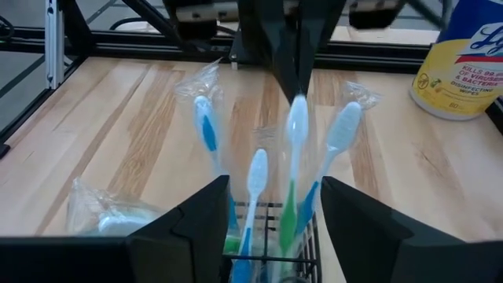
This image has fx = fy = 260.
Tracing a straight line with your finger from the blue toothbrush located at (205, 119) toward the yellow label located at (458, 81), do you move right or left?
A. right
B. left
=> A
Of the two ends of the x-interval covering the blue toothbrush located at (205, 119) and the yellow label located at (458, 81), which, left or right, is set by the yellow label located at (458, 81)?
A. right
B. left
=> A
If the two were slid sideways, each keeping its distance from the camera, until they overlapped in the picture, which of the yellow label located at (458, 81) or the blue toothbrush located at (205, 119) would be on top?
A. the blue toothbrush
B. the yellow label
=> A
